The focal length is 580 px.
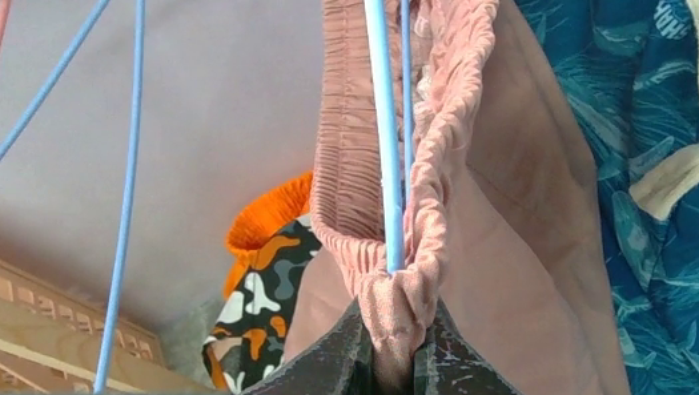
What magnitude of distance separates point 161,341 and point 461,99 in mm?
588

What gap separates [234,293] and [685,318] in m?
0.361

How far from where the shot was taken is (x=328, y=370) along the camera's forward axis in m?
0.090

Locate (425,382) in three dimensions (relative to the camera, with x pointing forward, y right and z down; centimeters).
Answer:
(8.3, 1.1, 2.8)

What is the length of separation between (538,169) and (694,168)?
2.72 inches

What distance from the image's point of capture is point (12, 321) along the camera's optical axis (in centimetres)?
36.6

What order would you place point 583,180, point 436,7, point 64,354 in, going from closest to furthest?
point 436,7, point 583,180, point 64,354

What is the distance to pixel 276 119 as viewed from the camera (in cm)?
53.5

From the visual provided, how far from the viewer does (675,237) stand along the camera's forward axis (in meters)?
0.247

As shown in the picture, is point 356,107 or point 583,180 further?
point 583,180

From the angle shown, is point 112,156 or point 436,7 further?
point 112,156

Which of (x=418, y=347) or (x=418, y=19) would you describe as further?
(x=418, y=19)

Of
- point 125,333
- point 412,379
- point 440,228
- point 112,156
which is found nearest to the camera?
point 412,379

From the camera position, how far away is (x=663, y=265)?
0.261m

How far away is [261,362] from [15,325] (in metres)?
0.196

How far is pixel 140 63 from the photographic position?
0.458 metres

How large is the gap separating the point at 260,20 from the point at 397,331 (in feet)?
1.331

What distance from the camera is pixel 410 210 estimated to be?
125 mm

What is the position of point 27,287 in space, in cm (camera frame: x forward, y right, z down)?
(52.3, -27.0, 7.8)

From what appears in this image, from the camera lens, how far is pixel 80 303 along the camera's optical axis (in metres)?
0.576

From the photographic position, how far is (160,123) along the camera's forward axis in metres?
0.502

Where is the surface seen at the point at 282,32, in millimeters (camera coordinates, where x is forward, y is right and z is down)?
(481, -51, -132)

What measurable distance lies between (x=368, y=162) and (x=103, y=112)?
0.359 metres
